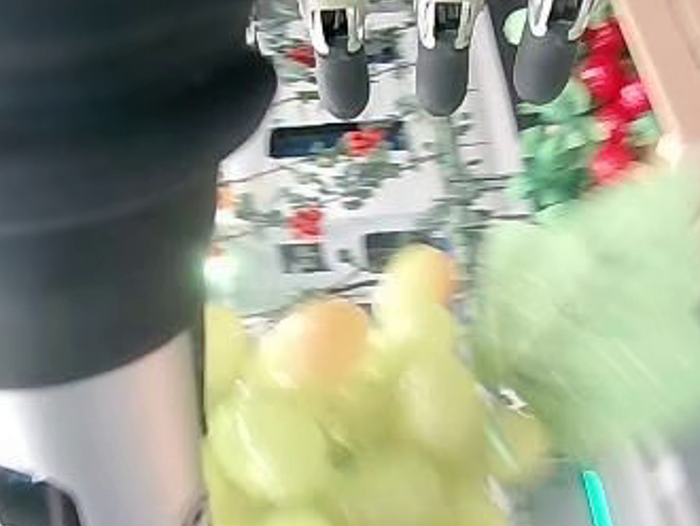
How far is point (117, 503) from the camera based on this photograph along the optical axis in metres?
0.077

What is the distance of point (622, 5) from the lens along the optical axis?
0.702m

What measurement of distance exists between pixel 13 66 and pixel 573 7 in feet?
0.467

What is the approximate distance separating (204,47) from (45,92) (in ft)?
0.049

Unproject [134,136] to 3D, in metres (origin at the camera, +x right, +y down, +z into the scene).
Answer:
(-0.018, -0.011, 0.057)

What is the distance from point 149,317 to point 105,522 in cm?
2.7

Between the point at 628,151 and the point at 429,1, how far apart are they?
26.12 inches

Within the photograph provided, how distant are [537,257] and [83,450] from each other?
0.437 ft

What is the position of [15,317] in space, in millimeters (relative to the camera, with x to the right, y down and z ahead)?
(-31, 5, 62)

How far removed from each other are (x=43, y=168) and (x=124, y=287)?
0.050 ft

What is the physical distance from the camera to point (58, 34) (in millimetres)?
49

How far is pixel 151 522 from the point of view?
0.265 ft

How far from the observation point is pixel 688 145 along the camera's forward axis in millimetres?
577

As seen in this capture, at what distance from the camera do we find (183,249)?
7.0cm

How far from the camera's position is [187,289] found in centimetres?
7.3

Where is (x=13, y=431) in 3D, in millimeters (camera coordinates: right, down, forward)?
(-34, 17, 69)

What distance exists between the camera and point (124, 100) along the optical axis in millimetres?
55

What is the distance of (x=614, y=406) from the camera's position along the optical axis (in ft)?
0.531
